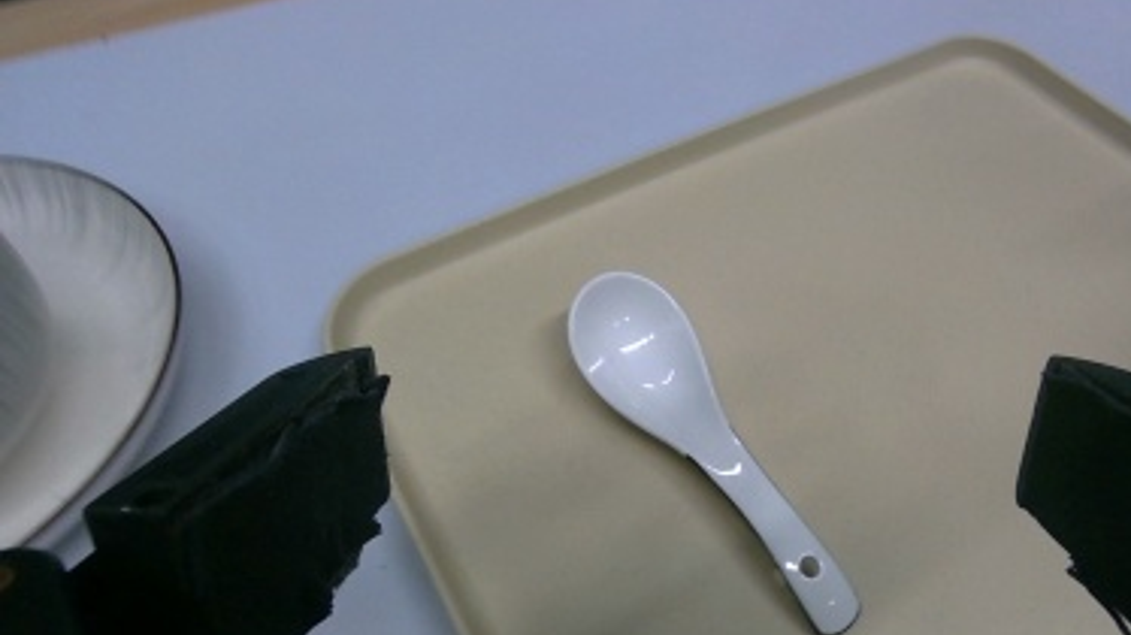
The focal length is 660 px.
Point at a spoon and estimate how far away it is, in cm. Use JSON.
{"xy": [703, 436], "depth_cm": 22.1}
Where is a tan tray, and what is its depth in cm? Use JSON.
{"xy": [969, 219], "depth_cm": 29.6}
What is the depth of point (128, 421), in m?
0.199
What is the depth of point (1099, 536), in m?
0.077
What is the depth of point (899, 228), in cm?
28.9
